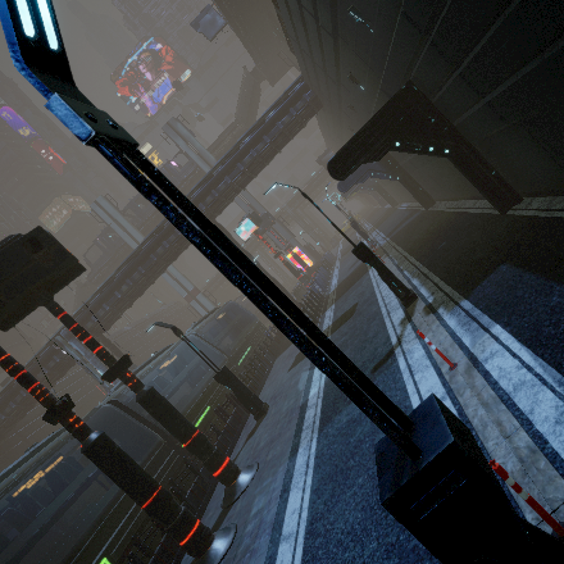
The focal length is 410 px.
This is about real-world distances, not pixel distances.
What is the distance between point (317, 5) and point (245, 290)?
1442 cm

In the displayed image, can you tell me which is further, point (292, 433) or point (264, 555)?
point (292, 433)

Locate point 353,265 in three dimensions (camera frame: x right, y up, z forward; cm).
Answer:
(556, 127, 3098)

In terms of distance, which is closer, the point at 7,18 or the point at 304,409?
the point at 7,18

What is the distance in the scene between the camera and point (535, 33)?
563 cm

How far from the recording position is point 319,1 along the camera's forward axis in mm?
12443

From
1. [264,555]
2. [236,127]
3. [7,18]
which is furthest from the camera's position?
[236,127]

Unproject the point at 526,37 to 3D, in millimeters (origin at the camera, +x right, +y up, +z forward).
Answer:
(3905, 3908, 5864)

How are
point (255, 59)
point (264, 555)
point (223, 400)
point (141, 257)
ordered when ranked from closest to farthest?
point (264, 555) → point (223, 400) → point (141, 257) → point (255, 59)

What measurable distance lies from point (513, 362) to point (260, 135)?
25.8m

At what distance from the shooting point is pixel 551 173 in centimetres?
918

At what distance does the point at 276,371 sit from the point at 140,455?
307 inches

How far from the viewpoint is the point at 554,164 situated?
8.73 m

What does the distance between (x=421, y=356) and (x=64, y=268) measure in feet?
33.7

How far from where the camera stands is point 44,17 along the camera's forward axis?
2.06 m

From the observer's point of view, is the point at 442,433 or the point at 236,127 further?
the point at 236,127

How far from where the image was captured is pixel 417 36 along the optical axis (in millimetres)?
8862

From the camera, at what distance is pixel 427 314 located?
10659 millimetres

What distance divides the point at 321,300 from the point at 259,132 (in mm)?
12473

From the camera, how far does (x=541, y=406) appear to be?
5.04 m

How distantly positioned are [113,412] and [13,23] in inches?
655

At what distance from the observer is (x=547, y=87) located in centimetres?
639

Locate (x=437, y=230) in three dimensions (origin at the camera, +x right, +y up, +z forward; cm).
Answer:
(695, 231, 1737)
